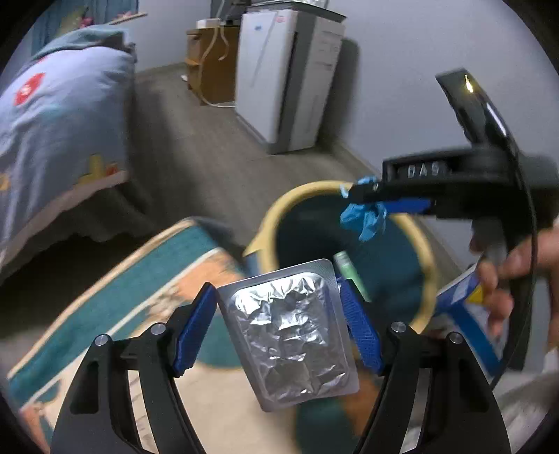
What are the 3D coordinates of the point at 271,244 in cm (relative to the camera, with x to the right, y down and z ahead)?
(-0.9, 1.6, 24.3)

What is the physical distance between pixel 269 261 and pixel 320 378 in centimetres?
14.4

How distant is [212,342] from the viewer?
0.196m

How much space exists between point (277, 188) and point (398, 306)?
20.34 inches

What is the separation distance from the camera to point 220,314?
0.216 meters

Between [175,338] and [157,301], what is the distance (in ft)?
0.593

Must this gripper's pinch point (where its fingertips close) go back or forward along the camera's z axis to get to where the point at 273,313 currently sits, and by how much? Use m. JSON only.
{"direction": "back", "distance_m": 0.019}

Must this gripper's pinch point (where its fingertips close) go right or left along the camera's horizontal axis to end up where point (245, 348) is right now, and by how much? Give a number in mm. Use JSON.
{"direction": "left", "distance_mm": 19}

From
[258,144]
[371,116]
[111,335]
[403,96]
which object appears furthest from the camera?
[258,144]

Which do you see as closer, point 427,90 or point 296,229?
point 296,229

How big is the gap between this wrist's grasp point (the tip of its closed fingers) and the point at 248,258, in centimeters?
11.5

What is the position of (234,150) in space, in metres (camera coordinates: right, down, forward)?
(-0.180, -0.318, 0.797)

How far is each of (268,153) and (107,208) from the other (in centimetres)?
62.5

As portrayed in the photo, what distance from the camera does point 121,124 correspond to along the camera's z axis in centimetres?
22.8

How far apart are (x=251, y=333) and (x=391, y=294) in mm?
321

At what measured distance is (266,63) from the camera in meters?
0.575

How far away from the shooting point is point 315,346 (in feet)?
0.338

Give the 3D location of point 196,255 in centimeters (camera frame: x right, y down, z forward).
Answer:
(-10.3, 3.0, 25.0)

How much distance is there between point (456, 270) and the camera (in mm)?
527

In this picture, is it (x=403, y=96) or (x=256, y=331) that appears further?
(x=403, y=96)

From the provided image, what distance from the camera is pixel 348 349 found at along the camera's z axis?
10.3cm

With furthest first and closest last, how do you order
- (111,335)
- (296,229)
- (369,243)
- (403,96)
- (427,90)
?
(403,96) > (427,90) > (369,243) > (296,229) > (111,335)

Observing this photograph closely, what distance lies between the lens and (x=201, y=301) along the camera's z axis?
9.2cm

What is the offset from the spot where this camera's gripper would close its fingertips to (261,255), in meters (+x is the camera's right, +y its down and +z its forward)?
(-0.020, -0.008, 0.101)

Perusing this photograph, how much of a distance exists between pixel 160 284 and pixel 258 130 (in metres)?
0.755

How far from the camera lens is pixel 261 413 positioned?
0.157 m

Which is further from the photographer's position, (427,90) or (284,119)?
(284,119)
